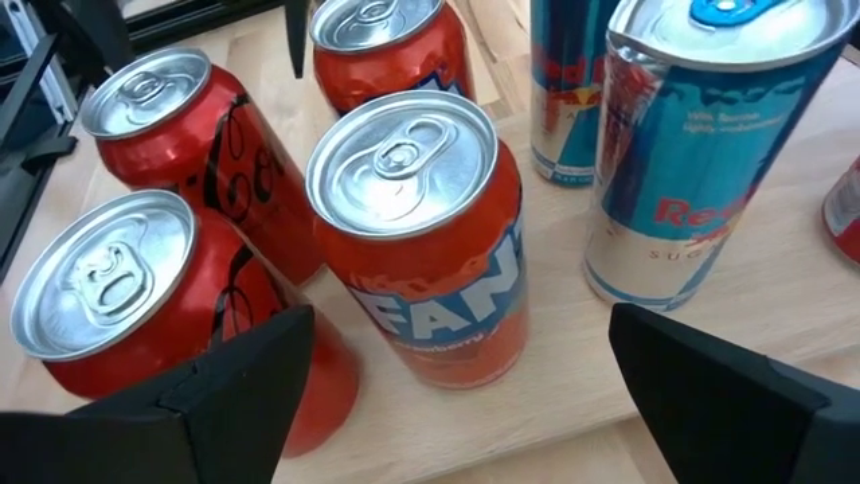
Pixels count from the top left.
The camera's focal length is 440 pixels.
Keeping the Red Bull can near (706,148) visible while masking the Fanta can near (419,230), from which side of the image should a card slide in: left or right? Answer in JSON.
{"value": "left"}
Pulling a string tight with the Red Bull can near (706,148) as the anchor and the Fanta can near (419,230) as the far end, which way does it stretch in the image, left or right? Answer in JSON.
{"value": "left"}
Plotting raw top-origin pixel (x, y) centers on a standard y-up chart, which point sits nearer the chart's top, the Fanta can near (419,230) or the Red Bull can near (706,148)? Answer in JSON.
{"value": "the Fanta can"}
